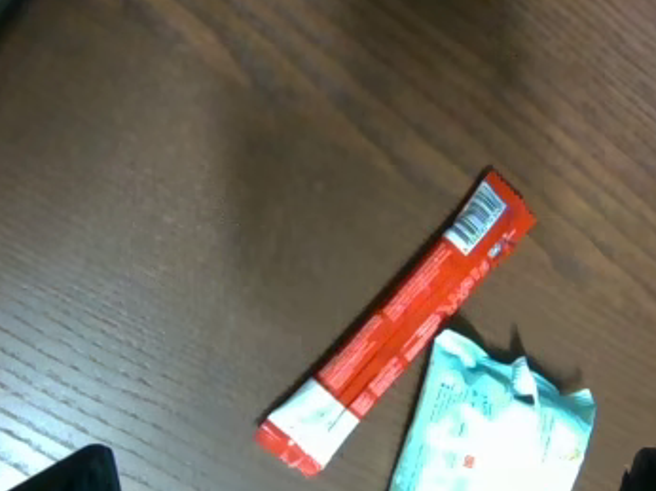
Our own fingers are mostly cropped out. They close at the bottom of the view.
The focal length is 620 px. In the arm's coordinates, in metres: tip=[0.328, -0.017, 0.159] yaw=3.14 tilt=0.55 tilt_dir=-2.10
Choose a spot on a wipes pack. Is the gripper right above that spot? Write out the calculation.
Wipes pack: at (499, 433)
Spot straight below the gripper: (245, 347)
Error right in the picture ≈ 0.101 m
Error up in the picture ≈ -0.035 m
Picture right, in the arm's axes = (cos(yaw), sin(yaw)) = (cos(3.14), sin(3.14)) = (-1.000, 0.002)
Picture up, in the arm's axes = (-sin(yaw), cos(yaw)) = (-0.002, -1.000)
Move = error right × picture right + error up × picture up = 0.101 × (-1.000, 0.002) + (-0.035) × (-0.002, -1.000) = (-0.101, 0.035) m
Target = tip + move = (0.328, -0.017) + (-0.101, 0.035) = (0.227, 0.018) m
Distance to move = √((-0.101)² + 0.035²) = 0.107 m
Lined up (within 0.02 m)? 0.107 ≥ 0.02, so no
